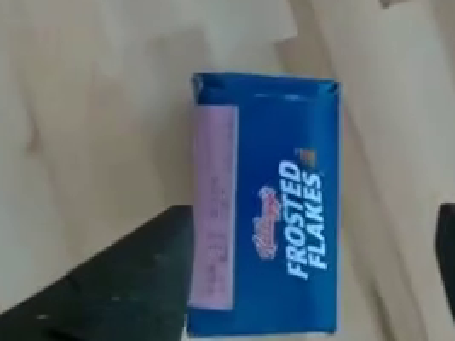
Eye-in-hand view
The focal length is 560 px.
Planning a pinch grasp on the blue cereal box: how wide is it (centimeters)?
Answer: 3.9 centimeters
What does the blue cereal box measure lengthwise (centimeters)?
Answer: 7.0 centimeters
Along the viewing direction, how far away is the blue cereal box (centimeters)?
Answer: 14.8 centimeters
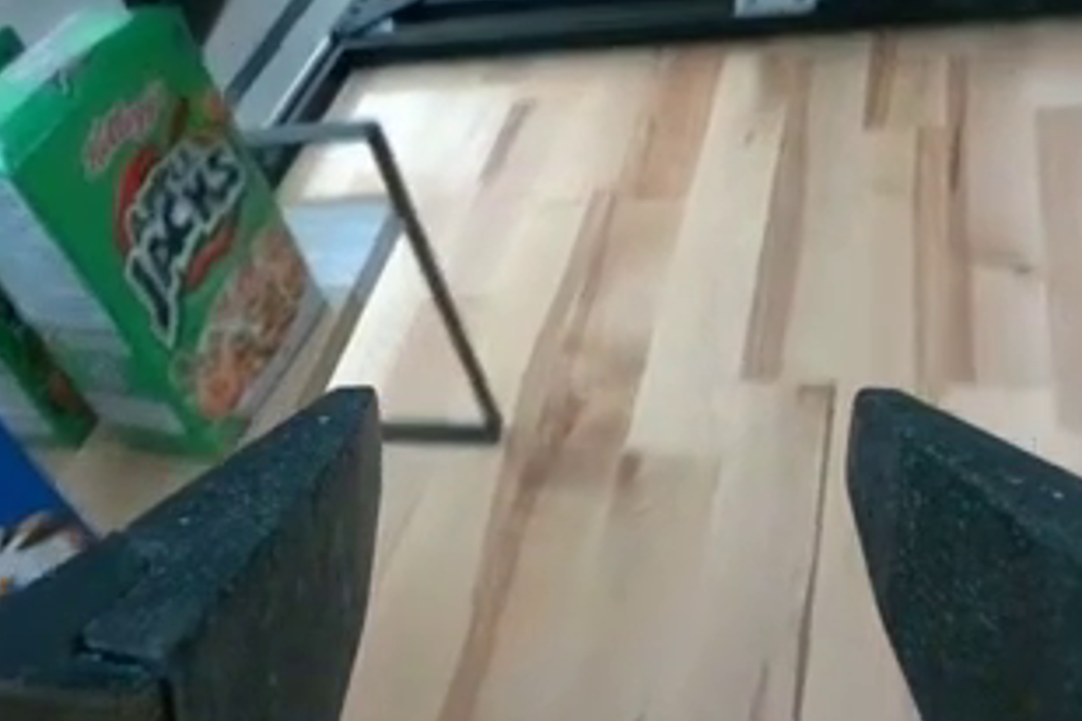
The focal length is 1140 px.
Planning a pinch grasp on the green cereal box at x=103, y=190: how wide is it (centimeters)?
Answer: 7.7 centimeters
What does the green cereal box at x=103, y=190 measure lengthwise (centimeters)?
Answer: 12.6 centimeters
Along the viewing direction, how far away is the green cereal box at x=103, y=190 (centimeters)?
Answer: 30.1 centimeters
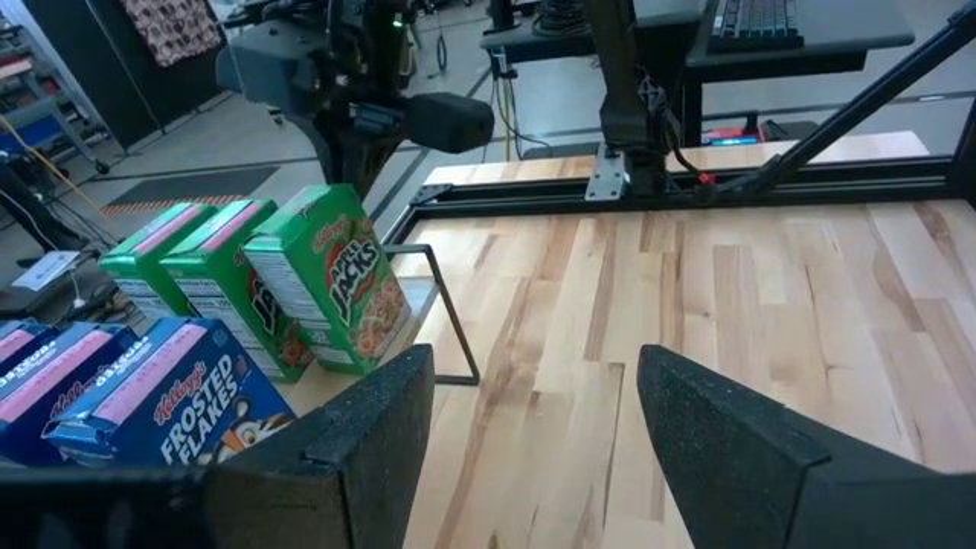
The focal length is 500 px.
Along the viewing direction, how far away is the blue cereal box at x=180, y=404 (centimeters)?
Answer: 22.4 centimeters
